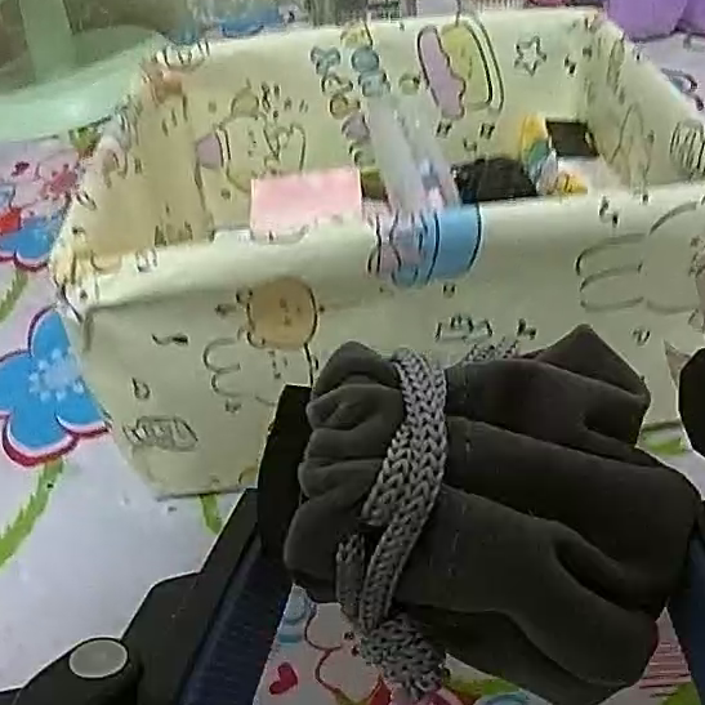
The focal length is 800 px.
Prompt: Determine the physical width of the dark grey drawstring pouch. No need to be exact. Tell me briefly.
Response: Around 5 cm across.

